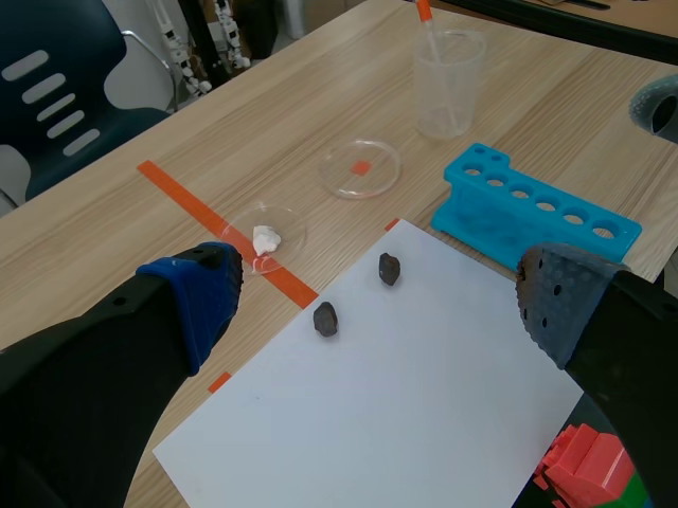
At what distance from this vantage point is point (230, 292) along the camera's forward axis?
0.117 m

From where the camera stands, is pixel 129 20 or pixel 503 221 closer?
pixel 503 221

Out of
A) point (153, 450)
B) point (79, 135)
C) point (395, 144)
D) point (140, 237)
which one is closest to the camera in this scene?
point (153, 450)

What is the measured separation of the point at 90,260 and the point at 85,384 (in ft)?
1.419

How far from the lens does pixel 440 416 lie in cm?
30.1

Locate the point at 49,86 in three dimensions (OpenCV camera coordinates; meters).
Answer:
(-0.690, -0.413, 0.969)

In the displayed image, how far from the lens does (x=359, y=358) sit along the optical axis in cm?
33.6

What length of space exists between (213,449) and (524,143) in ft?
1.433

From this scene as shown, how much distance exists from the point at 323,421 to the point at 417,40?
404 mm

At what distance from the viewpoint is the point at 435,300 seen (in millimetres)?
359

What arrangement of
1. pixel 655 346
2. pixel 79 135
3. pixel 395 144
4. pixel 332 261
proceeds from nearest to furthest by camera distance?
pixel 655 346 → pixel 332 261 → pixel 395 144 → pixel 79 135

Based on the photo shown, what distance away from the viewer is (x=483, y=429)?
0.293 m

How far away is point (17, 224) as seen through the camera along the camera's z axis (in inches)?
19.16

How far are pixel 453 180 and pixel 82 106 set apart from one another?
1104mm

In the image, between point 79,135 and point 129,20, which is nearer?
point 79,135

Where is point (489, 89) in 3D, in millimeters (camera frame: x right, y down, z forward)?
(191, -224, 537)

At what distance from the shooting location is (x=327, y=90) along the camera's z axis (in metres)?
0.580

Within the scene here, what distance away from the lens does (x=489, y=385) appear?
0.310 metres

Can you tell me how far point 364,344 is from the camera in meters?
0.343

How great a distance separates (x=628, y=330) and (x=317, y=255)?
1.102 feet

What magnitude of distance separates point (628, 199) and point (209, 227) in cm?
42.5

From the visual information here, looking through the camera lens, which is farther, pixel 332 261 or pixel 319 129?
pixel 319 129

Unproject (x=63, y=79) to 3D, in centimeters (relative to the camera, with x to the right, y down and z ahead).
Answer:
(-67.1, -43.7, 98.9)
